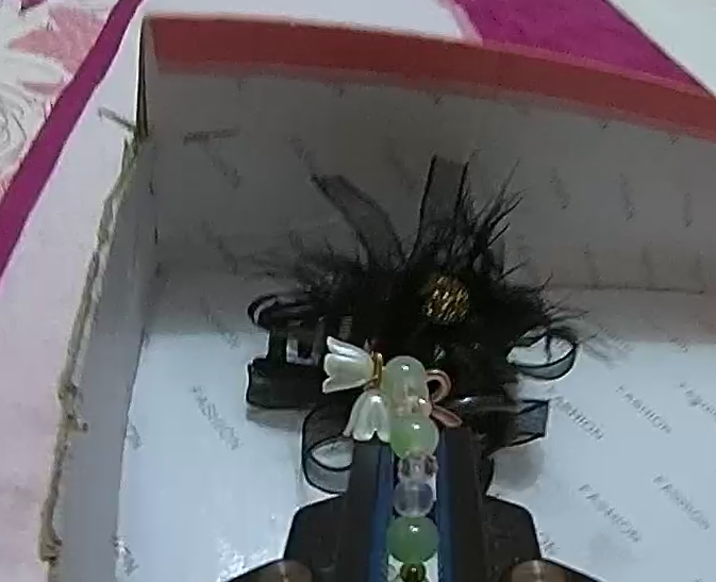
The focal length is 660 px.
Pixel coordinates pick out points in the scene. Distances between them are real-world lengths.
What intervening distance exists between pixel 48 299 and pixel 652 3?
0.60 meters

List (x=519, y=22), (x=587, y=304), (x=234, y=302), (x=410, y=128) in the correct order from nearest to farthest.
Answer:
1. (x=410, y=128)
2. (x=234, y=302)
3. (x=587, y=304)
4. (x=519, y=22)

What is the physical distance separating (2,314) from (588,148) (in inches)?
7.28

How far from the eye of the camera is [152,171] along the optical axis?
17.8 centimetres

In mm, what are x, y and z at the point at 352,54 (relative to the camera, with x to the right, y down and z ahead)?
(-2, -60, 158)

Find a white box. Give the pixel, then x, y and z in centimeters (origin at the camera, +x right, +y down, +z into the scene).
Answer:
(634, 463), at (8.2, 5.2, 17.8)

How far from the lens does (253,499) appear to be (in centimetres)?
15.6

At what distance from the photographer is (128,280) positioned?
0.16 meters

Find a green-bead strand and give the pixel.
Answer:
(403, 538)

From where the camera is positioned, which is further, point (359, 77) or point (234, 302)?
point (234, 302)

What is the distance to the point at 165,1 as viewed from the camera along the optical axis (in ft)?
1.17

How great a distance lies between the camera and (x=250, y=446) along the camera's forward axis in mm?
166

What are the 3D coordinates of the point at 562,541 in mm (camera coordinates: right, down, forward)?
(53, 66, 158)

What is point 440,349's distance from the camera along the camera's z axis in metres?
0.16

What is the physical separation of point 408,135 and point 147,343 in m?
0.10

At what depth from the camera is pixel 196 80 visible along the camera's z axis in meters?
0.16

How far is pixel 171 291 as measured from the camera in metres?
0.20

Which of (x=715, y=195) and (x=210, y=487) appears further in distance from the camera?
(x=715, y=195)

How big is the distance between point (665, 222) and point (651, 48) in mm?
308
